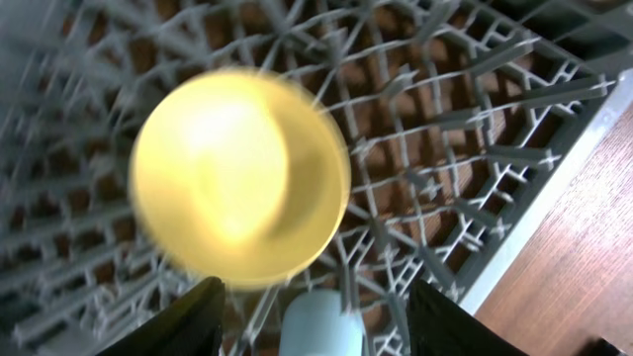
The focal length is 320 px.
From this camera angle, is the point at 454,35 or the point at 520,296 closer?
the point at 454,35

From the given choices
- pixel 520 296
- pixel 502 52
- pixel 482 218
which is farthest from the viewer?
pixel 520 296

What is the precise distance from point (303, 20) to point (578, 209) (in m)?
0.30

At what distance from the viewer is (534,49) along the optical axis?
26.8 centimetres

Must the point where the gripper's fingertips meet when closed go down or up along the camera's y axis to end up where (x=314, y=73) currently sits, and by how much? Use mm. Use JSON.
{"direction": "up", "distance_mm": 126}

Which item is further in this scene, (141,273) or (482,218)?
(141,273)

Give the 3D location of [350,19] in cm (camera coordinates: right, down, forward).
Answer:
(3.2, -13.5, 27.3)

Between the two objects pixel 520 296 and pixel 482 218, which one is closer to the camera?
pixel 482 218

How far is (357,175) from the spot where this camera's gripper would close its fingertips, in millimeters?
203

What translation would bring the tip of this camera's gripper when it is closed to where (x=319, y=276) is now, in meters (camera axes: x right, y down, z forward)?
(0.006, 0.059, 0.209)

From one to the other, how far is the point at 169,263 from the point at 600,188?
1.359 ft

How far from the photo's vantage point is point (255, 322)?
1.051ft

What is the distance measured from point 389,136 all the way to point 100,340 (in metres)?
0.36

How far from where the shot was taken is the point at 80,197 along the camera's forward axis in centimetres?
31.9

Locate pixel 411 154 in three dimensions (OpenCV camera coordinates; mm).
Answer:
(88, -20, 287)

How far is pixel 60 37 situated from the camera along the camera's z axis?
10.68 inches

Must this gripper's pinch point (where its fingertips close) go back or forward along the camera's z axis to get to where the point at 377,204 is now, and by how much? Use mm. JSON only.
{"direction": "forward", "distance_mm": 198}

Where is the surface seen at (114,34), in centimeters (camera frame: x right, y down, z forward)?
(-17.7, -12.7, 28.2)

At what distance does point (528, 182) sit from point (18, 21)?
1.414ft

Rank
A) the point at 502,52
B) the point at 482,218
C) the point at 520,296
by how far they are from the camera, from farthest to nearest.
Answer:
1. the point at 520,296
2. the point at 482,218
3. the point at 502,52

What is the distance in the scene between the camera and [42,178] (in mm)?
319

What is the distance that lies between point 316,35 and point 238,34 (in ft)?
0.23

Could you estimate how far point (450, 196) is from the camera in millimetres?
290

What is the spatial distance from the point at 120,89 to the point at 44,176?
0.12 m

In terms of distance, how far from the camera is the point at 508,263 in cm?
27.9

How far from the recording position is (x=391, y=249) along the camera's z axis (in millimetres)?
297

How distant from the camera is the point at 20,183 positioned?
32.0 cm
